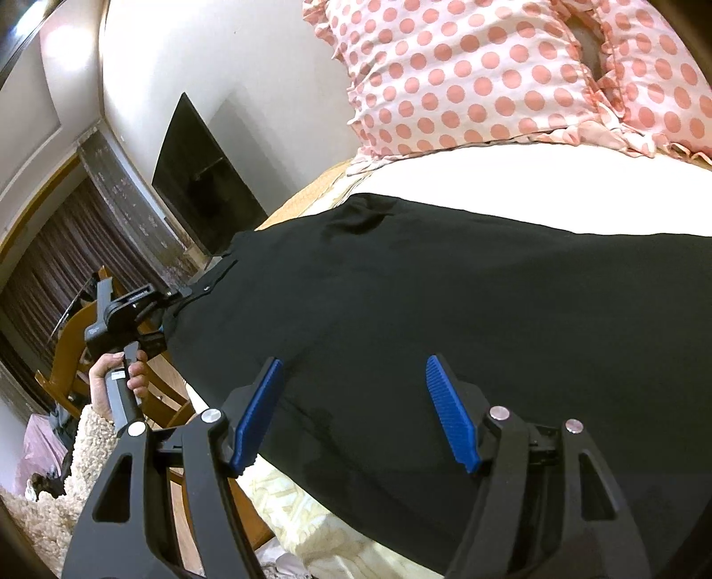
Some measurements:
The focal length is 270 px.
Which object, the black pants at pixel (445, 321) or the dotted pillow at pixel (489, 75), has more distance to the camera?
The dotted pillow, it's more distant.
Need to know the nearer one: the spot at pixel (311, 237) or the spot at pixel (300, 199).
The spot at pixel (311, 237) is nearer.
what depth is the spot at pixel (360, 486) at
Roughly 10.4 centimetres from the viewpoint.
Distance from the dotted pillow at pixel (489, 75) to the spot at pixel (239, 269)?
Straight line: 43.4 centimetres.
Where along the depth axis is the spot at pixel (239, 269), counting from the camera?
Around 35.4 centimetres.
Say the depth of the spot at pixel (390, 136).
Its depth is about 41.3 centimetres.
